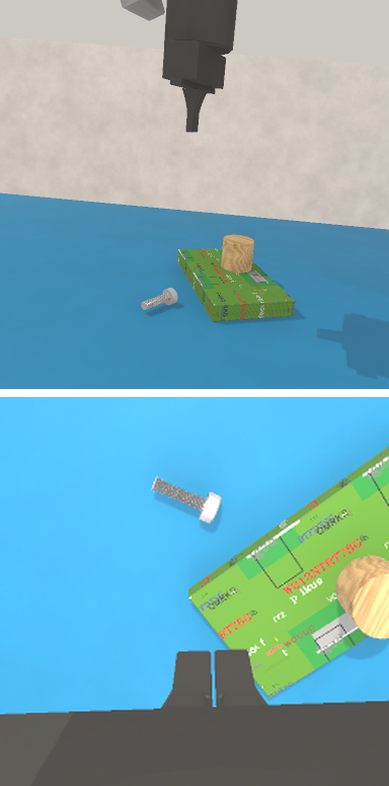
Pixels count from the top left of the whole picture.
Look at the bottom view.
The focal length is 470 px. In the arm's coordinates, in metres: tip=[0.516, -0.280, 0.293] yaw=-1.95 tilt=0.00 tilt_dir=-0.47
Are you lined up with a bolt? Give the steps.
Bolt: pixel (190, 498)
Going straight down, the gripper lands at: (207, 523)
Error right in the image ≈ -0.011 m
Error up in the image ≈ 0.018 m
Image right, in the arm's axes = (cos(yaw), sin(yaw)) = (cos(-1.95), sin(-1.95)) = (-0.370, -0.929)
Image up, in the arm's axes = (-sin(yaw), cos(yaw)) = (0.929, -0.370)
Move = error right × image right + error up × image up = -0.011 × (-0.370, -0.929) + 0.018 × (0.929, -0.370) = (0.021, 0.004) m
New position = tip + move = (0.516, -0.280) + (0.021, 0.004) = (0.537, -0.276) m
Distance to move = √(0.021² + 0.004²) = 0.021 m
Lined up (within 0.02 m)? 0.021 ≥ 0.02, so no
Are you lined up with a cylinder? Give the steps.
Cylinder: pixel (379, 596)
Going straight down, the gripper lands at: (207, 523)
Error right in the image ≈ 0.101 m
Error up in the image ≈ -0.036 m
Image right, in the arm's axes = (cos(yaw), sin(yaw)) = (cos(-1.95), sin(-1.95)) = (-0.370, -0.929)
Image up, in the arm's axes = (-sin(yaw), cos(yaw)) = (0.929, -0.370)
Move = error right × image right + error up × image up = 0.101 × (-0.370, -0.929) + (-0.036) × (0.929, -0.370) = (-0.071, -0.081) m
New position = tip + move = (0.516, -0.280) + (-0.071, -0.081) = (0.445, -0.361) m
Distance to move = √((-0.071)² + (-0.081)²) = 0.108 m
Lined up (within 0.02 m)? 0.108 ≥ 0.02, so no
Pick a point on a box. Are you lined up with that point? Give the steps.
Box: pixel (319, 542)
Going straight down, the gripper lands at: (207, 523)
Error right in the image ≈ 0.073 m
Error up in the image ≈ -0.012 m
Image right, in the arm's axes = (cos(yaw), sin(yaw)) = (cos(-1.95), sin(-1.95)) = (-0.370, -0.929)
Image up, in the arm's axes = (-sin(yaw), cos(yaw)) = (0.929, -0.370)
Move = error right × image right + error up × image up = 0.073 × (-0.370, -0.929) + (-0.012) × (0.929, -0.370) = (-0.038, -0.063) m
New position = tip + move = (0.516, -0.280) + (-0.038, -0.063) = (0.478, -0.343) m
Distance to move = √((-0.038)² + (-0.063)²) = 0.074 m
Lined up (within 0.02 m)? 0.074 ≥ 0.02, so no
